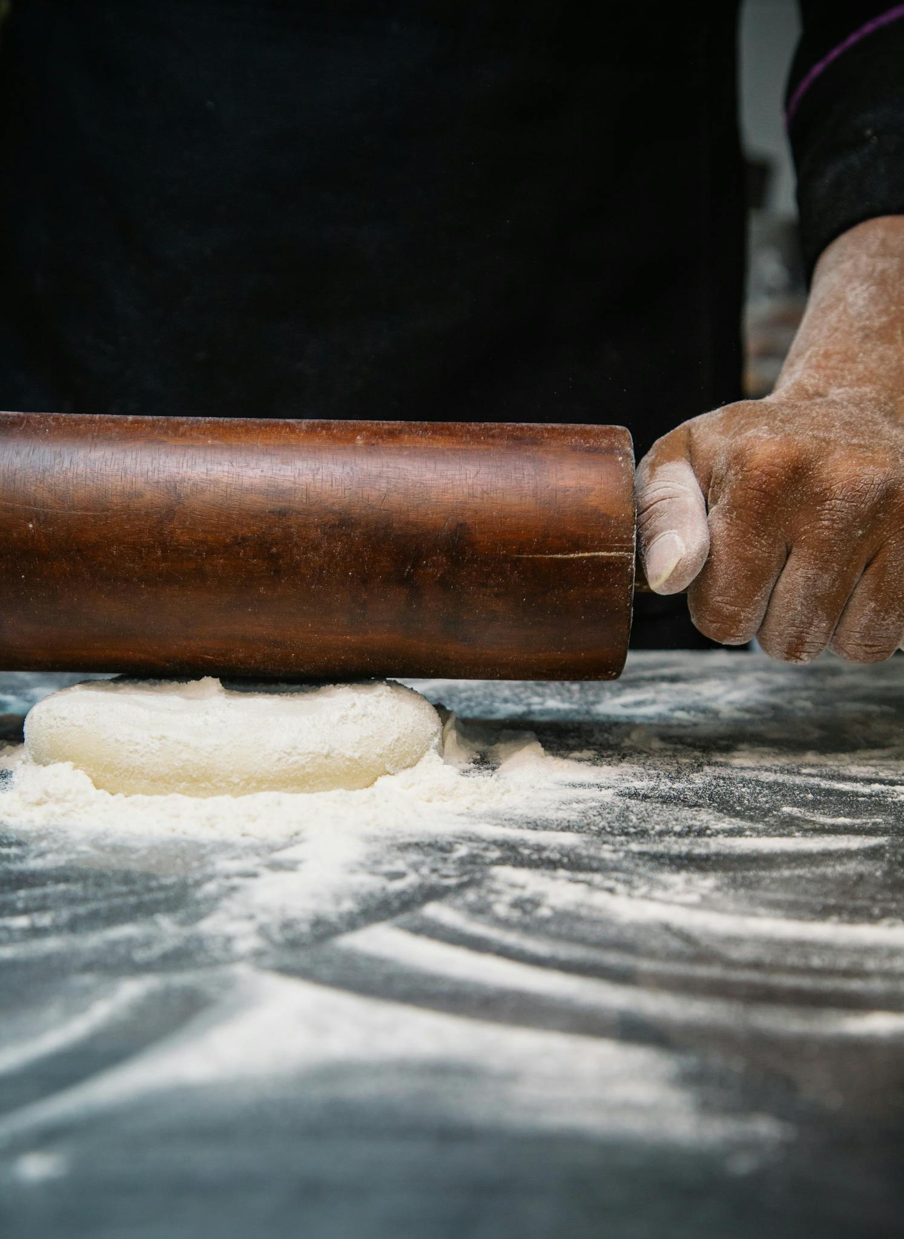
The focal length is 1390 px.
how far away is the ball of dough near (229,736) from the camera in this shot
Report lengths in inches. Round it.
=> Around 20 inches.
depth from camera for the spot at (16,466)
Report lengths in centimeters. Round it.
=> Around 52 centimeters.
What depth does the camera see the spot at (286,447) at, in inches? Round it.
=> Around 21 inches.
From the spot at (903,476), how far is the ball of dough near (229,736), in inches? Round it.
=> Around 11 inches.
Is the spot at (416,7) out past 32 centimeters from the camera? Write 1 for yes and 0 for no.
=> 1
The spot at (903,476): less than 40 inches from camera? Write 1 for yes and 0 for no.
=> 1
